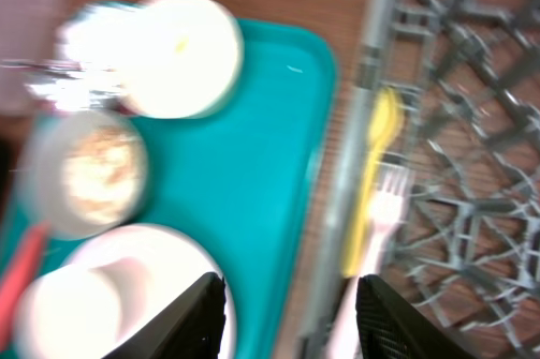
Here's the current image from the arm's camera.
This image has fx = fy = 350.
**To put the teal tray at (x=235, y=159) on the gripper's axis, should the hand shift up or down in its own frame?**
In the gripper's frame, the vertical direction toward the teal tray at (x=235, y=159) is down.

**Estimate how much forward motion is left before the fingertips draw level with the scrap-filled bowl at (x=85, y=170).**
About 248 mm.

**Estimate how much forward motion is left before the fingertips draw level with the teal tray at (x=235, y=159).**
About 239 mm.

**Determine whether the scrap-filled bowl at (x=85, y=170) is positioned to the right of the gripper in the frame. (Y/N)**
N

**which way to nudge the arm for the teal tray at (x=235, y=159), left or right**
The answer is left.

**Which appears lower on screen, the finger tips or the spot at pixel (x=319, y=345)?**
In the image, the spot at pixel (x=319, y=345) appears lower than the finger tips.

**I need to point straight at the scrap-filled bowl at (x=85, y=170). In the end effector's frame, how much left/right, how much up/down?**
Move 211 mm to the left and 83 mm down.

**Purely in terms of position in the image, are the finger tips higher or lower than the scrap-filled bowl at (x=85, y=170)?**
In the image, the finger tips appear lower than the scrap-filled bowl at (x=85, y=170).

